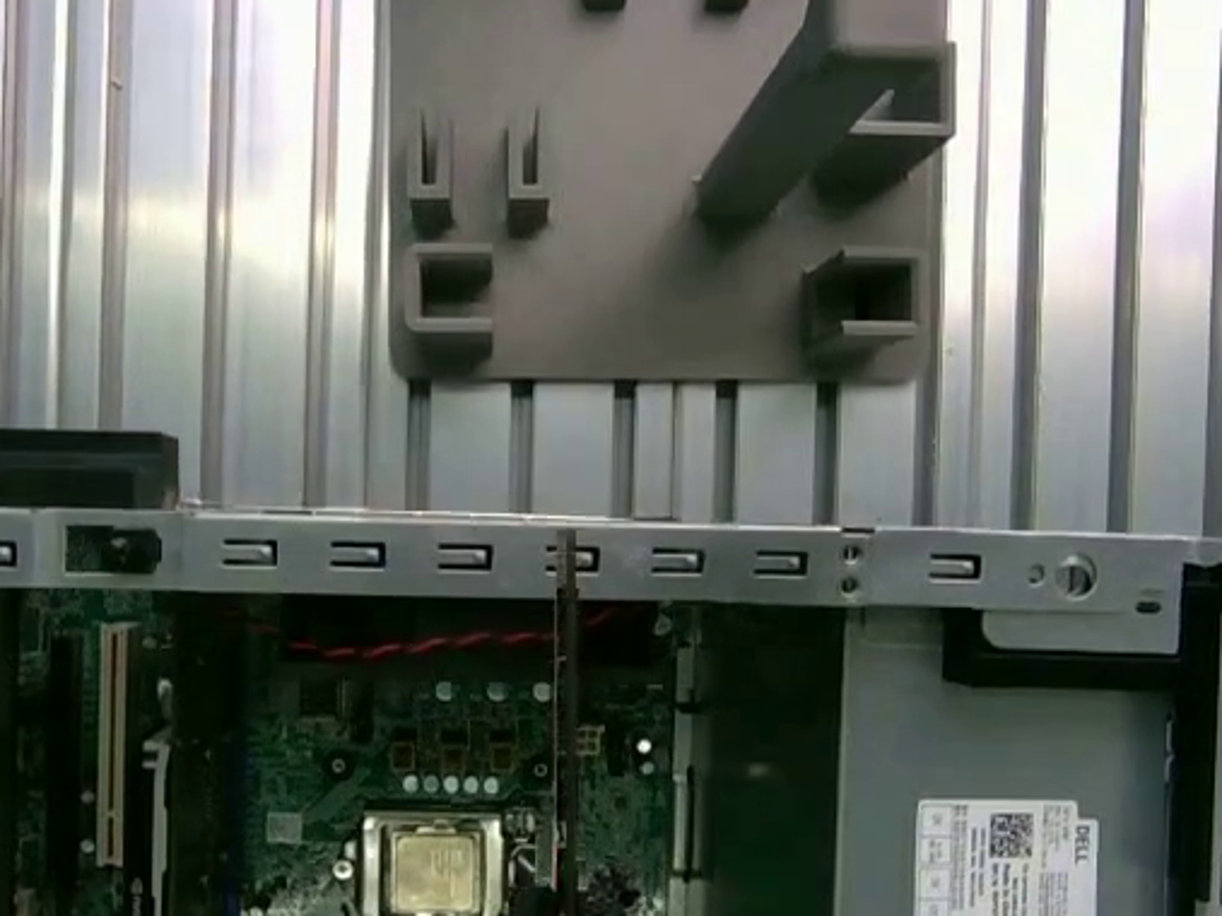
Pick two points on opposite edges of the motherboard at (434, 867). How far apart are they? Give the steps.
Real size ≈ 24.3 cm
Opposite edges: (17, 845), (669, 880)
Size in the image = √((669 - 17)² + (880 - 845)²) = 653 px
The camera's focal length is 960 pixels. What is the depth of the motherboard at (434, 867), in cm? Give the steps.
Depth = focal length · real size / size in the image = 960 · 24.3 / 653 = 35.7 cm
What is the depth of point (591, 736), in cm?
34.7
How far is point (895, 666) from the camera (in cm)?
21.5
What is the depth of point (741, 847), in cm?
29.7
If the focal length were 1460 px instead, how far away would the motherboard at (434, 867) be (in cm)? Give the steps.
Depth = focal length · real size / size in the image = 1460 · 24.3 / 653 = 54.3 cm
